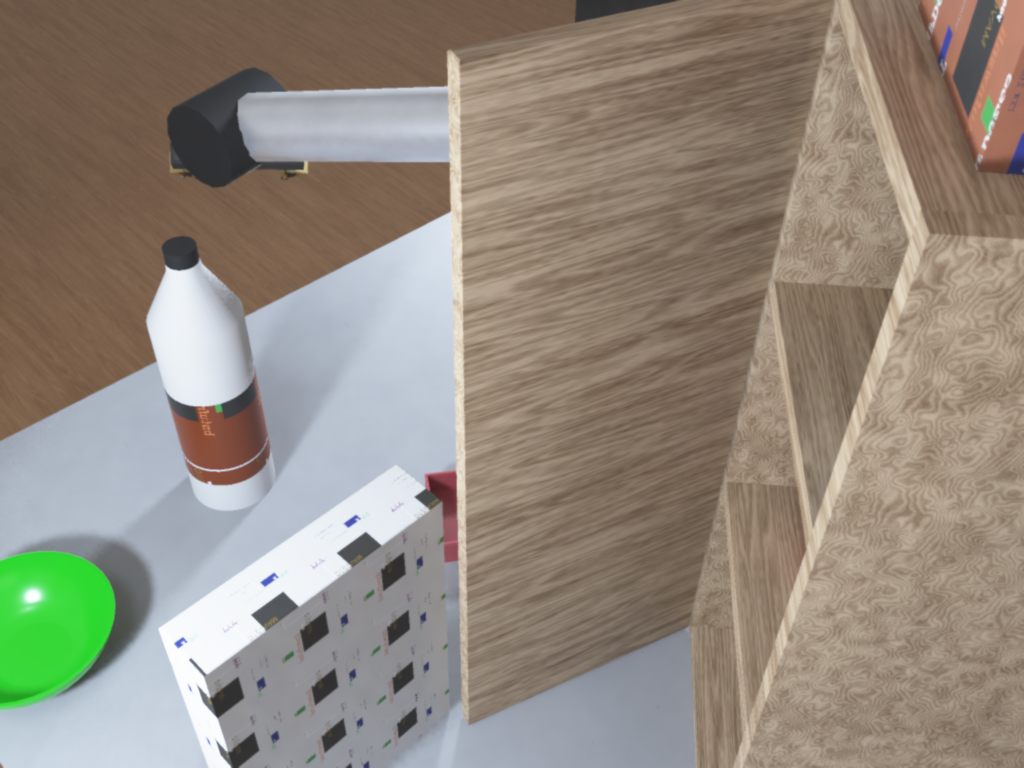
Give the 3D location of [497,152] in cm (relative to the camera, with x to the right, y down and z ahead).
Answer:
(-0.8, -12.2, 57.1)

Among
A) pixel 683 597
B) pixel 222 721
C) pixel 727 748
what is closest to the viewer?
pixel 222 721

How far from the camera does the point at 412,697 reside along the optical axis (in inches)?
35.67

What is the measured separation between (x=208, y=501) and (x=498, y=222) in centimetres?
65.2

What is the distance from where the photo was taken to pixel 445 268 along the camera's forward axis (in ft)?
4.752

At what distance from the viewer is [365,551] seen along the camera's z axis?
0.742m

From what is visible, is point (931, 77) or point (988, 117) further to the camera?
point (931, 77)

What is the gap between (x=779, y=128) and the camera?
0.659 m

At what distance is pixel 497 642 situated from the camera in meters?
0.895

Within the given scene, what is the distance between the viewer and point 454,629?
3.411 feet

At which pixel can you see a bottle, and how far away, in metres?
(210,381), 1.014 metres

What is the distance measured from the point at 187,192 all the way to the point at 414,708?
7.749 feet

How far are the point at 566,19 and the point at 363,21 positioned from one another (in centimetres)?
71.1

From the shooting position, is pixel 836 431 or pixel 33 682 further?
pixel 33 682

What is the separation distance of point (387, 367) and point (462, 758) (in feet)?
1.679

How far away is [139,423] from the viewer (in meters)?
1.229

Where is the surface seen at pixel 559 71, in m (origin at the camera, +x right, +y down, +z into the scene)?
(0.024, -0.161, 0.556)

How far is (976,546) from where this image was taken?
1.824 ft
